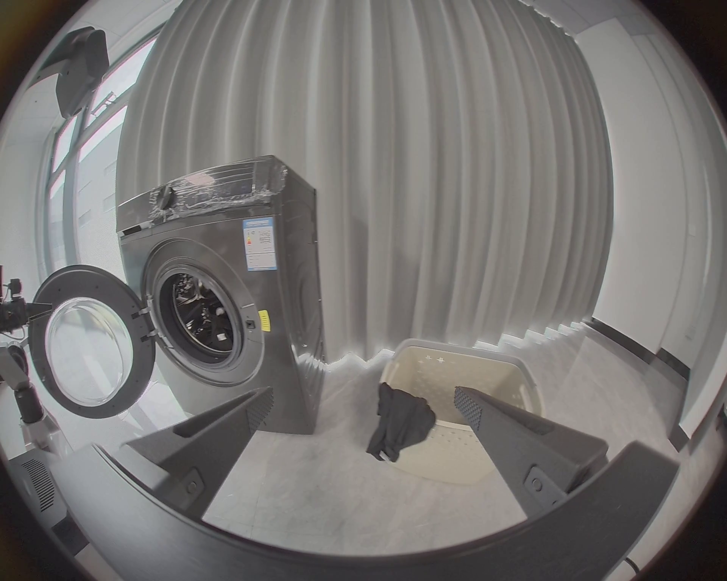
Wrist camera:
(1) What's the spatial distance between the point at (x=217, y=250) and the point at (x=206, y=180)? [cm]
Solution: Around 16.0 cm
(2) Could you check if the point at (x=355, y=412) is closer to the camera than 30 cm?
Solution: No
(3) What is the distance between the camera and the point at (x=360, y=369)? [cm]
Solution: Around 95.6 cm
